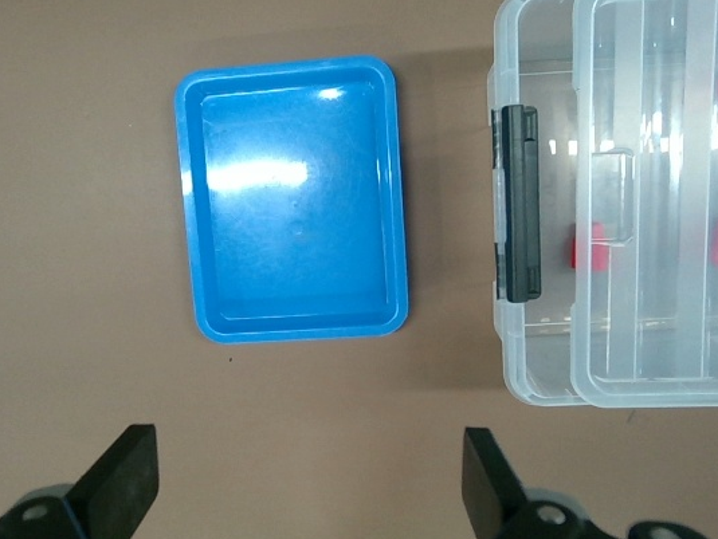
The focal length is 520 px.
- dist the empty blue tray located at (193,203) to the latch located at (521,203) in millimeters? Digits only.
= 384
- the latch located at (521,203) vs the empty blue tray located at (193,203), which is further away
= empty blue tray
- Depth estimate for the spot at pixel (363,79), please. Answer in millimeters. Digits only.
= 617
